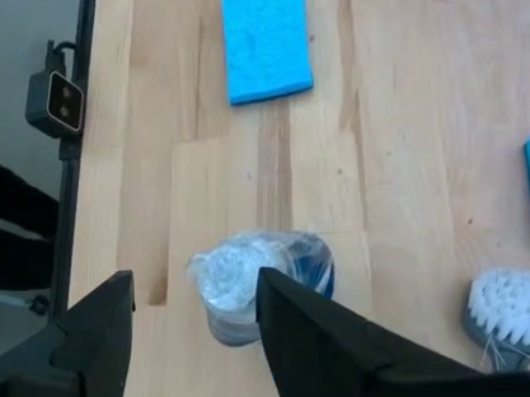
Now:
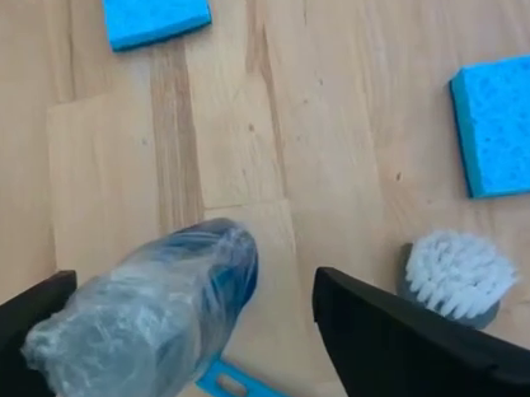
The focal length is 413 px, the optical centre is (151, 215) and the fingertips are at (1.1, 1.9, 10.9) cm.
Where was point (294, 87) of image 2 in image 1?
[380, 140]
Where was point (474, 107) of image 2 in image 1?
out of view
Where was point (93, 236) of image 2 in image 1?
[199, 249]
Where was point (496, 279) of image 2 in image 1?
out of view
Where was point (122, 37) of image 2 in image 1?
[239, 95]
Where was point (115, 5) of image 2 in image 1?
[236, 71]
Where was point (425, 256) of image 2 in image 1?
[484, 286]
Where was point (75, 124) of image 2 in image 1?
[194, 158]
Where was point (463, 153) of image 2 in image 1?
out of view
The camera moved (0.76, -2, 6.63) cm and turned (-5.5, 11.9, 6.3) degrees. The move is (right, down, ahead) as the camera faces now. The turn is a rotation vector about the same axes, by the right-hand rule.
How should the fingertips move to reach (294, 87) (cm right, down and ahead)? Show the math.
Same point in image 1: (380, 140)
Lens distortion: small, but there's too little parallax to triangulate reliably
Estimated depth ~ 23.1 cm
Right of the camera = (x - centre x) * depth / focal length = (294 - 151) * 23.1 / 413 = 8.0 cm
Down from the camera = (y - centre y) * depth / focal length = (87 - 215) * 23.1 / 413 = -7.2 cm
Offset = (right, down, depth) - fingertips = (8.0, -7.2, 23.1) - (1.1, 1.9, 10.9) = (6.9, -9.1, 12.2) cm
Would the fingertips close on that exact spot? no
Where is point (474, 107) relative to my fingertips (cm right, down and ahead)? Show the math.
Same point in image 1: out of view, so can't triangulate
Estimated depth ~ 19.4 cm
Right of the camera ~ 15.4 cm
Down from the camera ~ -5.2 cm
Offset = (right, down, depth) - fingertips = (15.4, -5.2, 19.4) - (1.1, 1.9, 10.9) = (14.3, -7.1, 8.5) cm
Would the fingertips close on that exact spot? no
